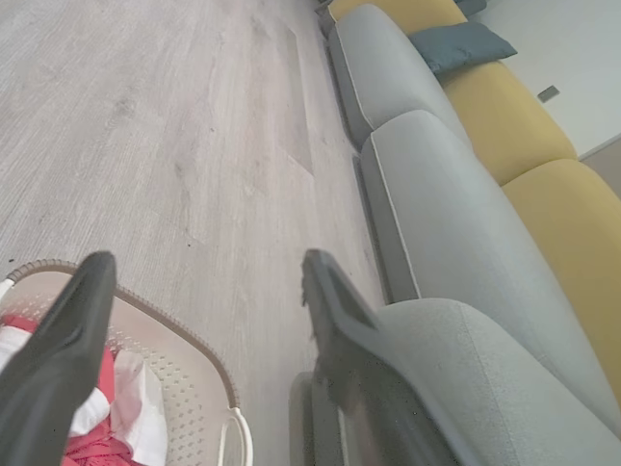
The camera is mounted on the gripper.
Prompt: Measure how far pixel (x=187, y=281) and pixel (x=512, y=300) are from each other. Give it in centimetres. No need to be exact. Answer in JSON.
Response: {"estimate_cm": 80}

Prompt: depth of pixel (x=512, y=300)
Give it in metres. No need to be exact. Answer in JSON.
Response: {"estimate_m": 1.22}

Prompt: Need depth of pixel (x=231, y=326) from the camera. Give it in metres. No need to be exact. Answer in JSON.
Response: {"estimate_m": 0.85}

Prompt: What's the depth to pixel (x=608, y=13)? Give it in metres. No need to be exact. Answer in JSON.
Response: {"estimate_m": 2.97}

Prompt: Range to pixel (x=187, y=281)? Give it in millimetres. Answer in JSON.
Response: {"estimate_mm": 819}

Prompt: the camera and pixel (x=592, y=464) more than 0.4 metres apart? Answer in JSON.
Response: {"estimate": true}

